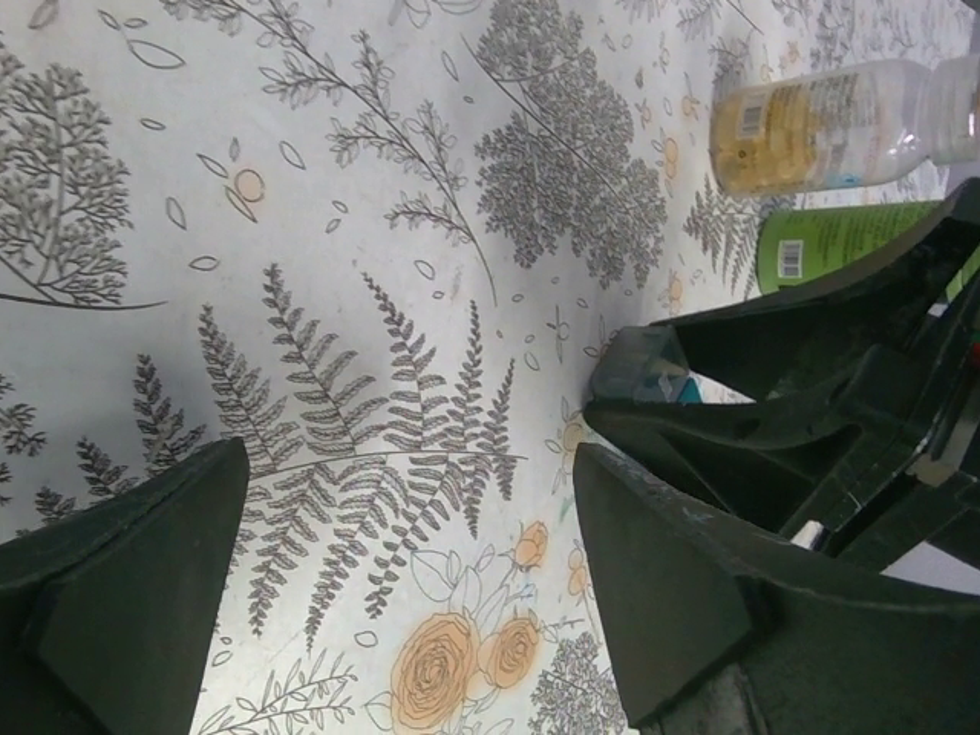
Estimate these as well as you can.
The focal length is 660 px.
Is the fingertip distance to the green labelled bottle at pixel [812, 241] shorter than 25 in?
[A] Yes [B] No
A
